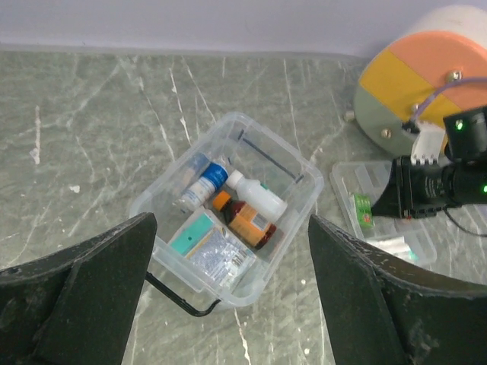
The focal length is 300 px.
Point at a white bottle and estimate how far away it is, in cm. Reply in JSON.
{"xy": [257, 195], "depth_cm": 45.3}
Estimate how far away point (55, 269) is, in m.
0.077
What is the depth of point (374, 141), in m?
0.624
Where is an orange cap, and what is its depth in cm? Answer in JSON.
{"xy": [221, 200], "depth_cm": 44.0}
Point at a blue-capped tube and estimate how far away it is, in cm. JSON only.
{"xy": [204, 182], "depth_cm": 44.9}
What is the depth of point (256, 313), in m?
0.417
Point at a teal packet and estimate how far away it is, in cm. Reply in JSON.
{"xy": [190, 234], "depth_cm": 40.1}
